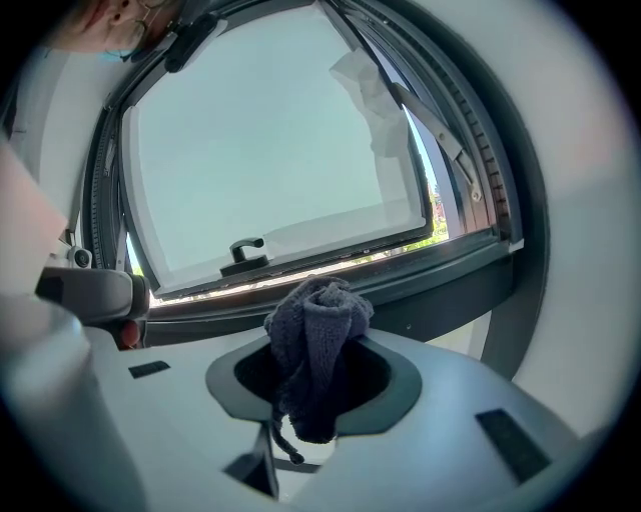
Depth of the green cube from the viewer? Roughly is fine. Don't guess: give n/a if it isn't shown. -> n/a
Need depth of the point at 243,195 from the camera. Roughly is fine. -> approx. 12 inches
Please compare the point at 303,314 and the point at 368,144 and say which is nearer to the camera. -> the point at 303,314
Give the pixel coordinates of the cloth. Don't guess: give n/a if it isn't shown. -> 316,335
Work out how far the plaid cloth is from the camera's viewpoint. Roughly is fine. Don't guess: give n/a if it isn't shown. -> n/a
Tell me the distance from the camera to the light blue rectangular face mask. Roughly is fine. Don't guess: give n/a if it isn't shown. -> n/a
